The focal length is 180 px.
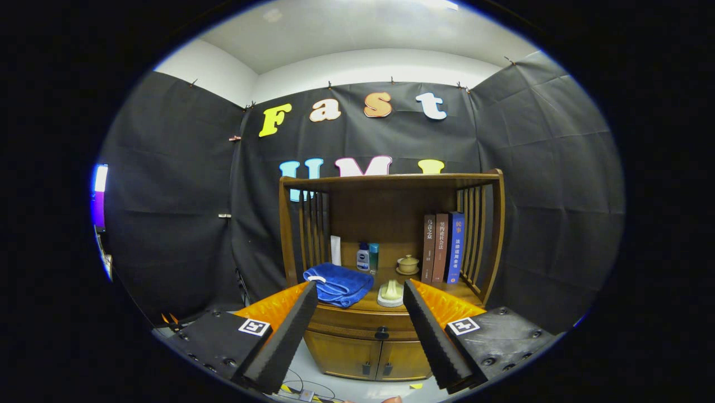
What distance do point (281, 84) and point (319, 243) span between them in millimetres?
1809

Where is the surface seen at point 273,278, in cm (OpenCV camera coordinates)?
(-66.2, 67.3, 120.5)

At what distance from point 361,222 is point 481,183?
500 millimetres

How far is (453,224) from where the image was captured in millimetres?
507

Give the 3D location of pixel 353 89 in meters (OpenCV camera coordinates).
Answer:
(-0.040, -1.039, 1.225)

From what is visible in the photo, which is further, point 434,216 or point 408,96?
point 408,96

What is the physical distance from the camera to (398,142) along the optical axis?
1136 mm

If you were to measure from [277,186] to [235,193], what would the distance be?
366mm

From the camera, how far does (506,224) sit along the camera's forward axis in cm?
78.0

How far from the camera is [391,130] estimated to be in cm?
114.7

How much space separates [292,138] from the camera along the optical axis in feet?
4.065

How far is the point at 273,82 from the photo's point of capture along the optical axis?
1.398 m

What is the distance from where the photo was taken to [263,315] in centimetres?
7.5

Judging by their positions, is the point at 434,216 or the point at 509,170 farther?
the point at 509,170

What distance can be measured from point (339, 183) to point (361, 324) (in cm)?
43.7

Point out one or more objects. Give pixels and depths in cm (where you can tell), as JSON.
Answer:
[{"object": "wooden cabinet", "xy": [391, 224], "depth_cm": 73.2}, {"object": "lidded cup", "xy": [407, 264], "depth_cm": 61.2}, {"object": "countertop", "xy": [453, 291]}, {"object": "pale soap dish", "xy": [391, 293], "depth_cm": 42.4}, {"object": "dark round knob", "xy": [382, 333], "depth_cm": 35.3}, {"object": "folded blue towel", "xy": [339, 284], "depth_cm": 46.1}]

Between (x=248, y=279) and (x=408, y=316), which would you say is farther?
(x=248, y=279)

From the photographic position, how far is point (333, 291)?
0.445 metres
